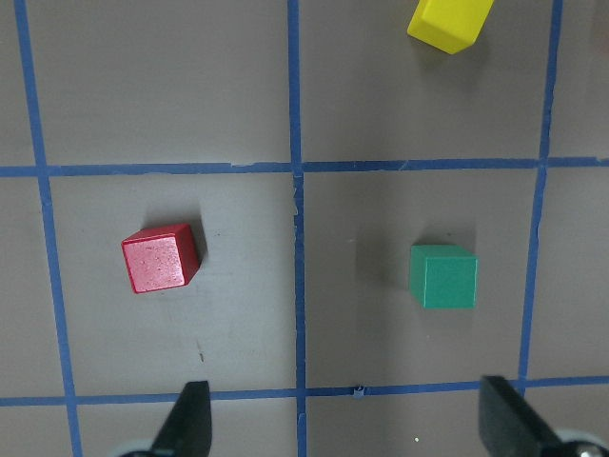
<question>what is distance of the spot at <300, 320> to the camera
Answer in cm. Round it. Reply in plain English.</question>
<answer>In camera coordinates, the spot at <300, 320> has a depth of 46 cm.</answer>
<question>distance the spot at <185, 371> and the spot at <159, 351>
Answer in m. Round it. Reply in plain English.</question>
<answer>The spot at <185, 371> and the spot at <159, 351> sit about 0.03 m from each other.</answer>
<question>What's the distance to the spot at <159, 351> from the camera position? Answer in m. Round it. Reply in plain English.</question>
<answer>In this image, the depth of the spot at <159, 351> is roughly 0.46 m.</answer>
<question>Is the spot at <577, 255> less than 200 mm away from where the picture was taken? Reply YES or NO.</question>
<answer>NO</answer>
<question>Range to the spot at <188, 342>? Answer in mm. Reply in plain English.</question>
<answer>The distance from the camera to the spot at <188, 342> is 455 mm.</answer>
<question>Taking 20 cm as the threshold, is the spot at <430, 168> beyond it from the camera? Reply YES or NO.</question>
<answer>YES</answer>
